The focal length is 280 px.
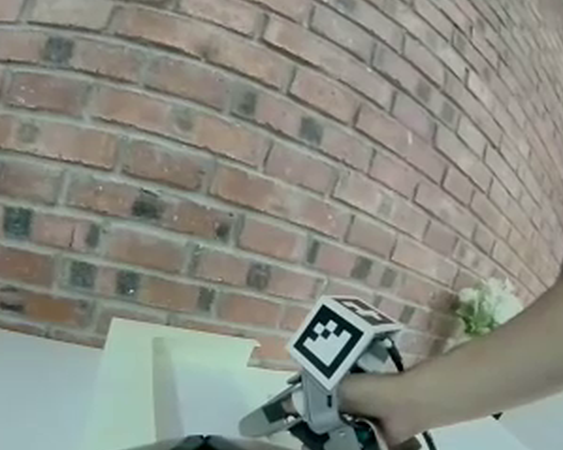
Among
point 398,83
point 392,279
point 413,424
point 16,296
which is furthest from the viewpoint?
point 392,279

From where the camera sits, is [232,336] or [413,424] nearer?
[413,424]

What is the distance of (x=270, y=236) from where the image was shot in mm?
449

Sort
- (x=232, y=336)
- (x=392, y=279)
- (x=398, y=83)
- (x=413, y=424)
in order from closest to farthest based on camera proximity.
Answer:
(x=413, y=424), (x=232, y=336), (x=398, y=83), (x=392, y=279)

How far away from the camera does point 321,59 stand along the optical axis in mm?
448

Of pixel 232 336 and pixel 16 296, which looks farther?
pixel 232 336

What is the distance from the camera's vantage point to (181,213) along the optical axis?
0.386m

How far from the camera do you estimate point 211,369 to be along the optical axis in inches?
16.02

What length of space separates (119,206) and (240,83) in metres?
0.239

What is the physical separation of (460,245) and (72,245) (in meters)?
0.785

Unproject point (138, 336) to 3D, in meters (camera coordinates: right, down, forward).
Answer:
(-0.196, 0.149, 0.337)

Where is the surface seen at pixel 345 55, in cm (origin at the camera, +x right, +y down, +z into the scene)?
(11.1, -27.7, 46.6)

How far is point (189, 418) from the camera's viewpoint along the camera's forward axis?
27.9 cm

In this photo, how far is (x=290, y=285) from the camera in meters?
0.477

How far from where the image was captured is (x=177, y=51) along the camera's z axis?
0.359 meters

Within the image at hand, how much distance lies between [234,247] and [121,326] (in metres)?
0.205

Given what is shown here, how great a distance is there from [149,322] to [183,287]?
7.9 cm

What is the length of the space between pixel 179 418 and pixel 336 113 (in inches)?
19.61

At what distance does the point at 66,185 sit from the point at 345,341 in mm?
381

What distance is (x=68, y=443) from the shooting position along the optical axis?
17.9cm

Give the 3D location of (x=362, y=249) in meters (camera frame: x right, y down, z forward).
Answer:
(0.148, 0.041, 0.531)

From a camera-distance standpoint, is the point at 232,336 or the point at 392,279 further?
the point at 392,279

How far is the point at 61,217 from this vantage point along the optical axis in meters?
0.314
